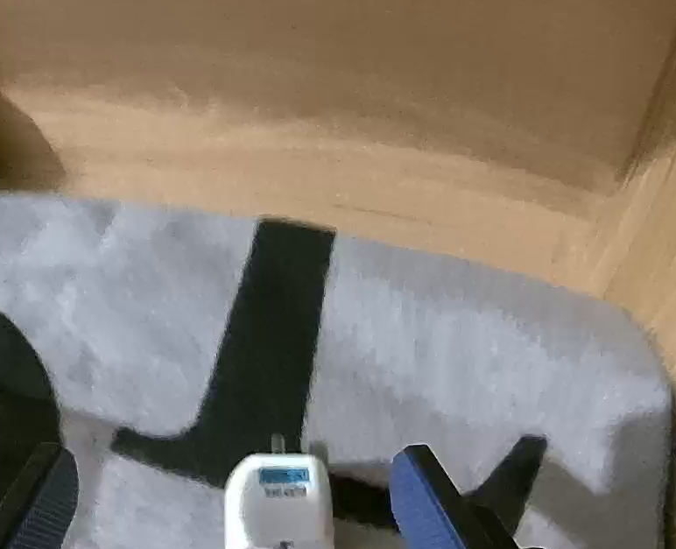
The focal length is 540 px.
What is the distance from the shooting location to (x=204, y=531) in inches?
6.72

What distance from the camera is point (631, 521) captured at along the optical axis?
0.191m

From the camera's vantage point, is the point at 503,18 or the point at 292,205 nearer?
the point at 503,18

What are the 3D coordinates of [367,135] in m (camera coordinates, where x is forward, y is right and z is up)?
(0.309, 0.019, 0.081)

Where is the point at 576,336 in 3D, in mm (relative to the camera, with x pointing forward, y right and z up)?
(244, 117, -27)

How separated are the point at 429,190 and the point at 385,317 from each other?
0.111 metres

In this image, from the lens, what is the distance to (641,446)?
0.674 ft

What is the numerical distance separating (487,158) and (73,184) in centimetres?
26.7

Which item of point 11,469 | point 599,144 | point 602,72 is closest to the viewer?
point 11,469

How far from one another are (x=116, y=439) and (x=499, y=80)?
26.2 centimetres

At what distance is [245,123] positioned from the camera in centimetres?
30.8

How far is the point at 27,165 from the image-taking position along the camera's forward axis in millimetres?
321

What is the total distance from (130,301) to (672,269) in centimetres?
27.0

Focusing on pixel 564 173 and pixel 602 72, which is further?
pixel 564 173

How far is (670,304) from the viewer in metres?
0.237

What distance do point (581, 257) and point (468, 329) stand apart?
5.63 inches

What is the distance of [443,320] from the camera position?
0.821 feet

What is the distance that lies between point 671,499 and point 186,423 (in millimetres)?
215

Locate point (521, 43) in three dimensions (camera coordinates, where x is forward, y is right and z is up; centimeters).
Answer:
(26.3, 10.3, 12.4)

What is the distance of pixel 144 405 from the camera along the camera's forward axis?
20.2cm

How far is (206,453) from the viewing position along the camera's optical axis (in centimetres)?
19.2

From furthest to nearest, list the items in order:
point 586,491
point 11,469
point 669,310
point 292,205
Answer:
point 292,205 → point 669,310 → point 586,491 → point 11,469

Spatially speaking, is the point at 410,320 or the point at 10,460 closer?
the point at 10,460
